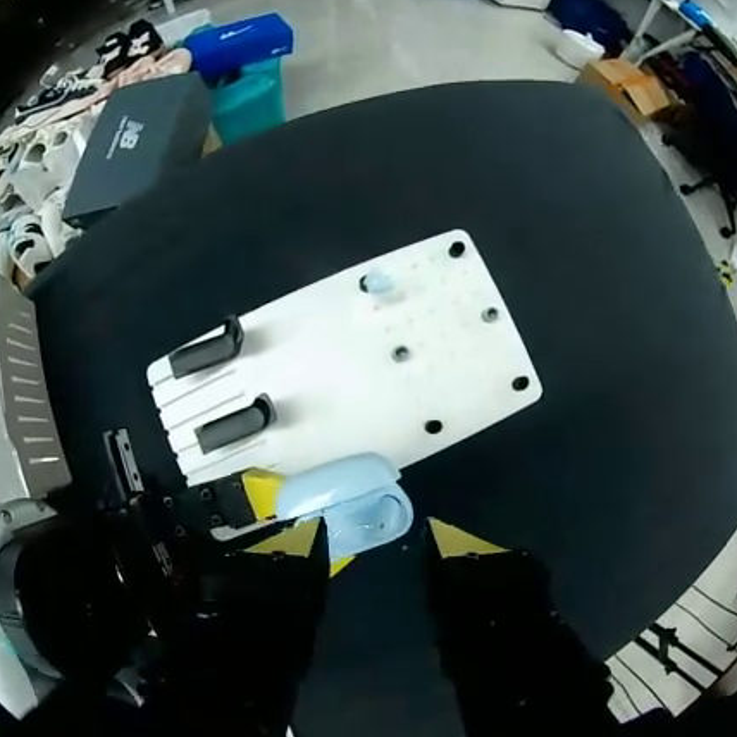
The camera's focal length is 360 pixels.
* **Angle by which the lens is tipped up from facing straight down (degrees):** 6 deg
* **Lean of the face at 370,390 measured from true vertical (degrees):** 90 deg
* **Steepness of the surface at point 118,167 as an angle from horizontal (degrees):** 7 deg
